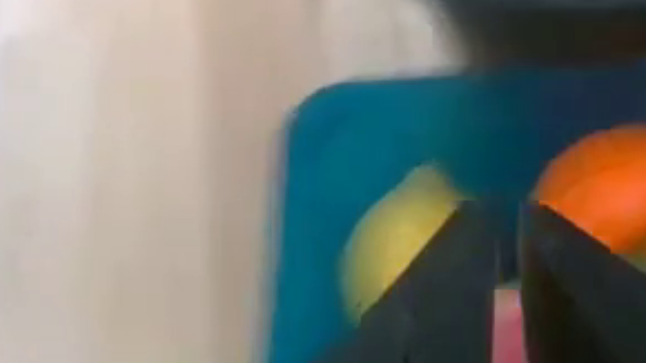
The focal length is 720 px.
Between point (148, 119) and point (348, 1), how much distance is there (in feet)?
0.30

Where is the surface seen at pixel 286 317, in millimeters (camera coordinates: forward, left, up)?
(182, 8, -33)

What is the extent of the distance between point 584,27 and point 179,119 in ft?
0.58

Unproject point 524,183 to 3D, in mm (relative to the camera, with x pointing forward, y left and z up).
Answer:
(210, -60, -1)

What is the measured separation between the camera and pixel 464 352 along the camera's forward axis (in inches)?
2.48

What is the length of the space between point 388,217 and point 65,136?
158 mm

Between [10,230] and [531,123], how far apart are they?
20.1 cm

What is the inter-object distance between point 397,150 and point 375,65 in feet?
0.26

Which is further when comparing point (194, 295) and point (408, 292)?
point (194, 295)

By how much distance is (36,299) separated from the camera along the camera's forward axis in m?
0.27

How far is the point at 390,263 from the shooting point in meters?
0.20

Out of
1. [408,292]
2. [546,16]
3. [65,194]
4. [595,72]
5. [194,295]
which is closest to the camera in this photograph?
[408,292]

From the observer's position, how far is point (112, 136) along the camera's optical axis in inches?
11.68

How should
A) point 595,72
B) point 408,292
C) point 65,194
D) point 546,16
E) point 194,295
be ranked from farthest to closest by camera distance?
point 65,194 > point 194,295 > point 595,72 > point 546,16 > point 408,292

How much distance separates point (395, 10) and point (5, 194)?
0.548 ft

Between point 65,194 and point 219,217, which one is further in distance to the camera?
point 65,194

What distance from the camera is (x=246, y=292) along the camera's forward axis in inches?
9.98

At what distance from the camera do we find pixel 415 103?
19.6 cm

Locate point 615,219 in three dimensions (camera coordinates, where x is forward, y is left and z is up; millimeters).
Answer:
(177, -75, -10)

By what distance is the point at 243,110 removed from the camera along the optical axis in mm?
285

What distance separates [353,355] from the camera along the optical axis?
0.06 m

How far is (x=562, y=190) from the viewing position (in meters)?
0.19
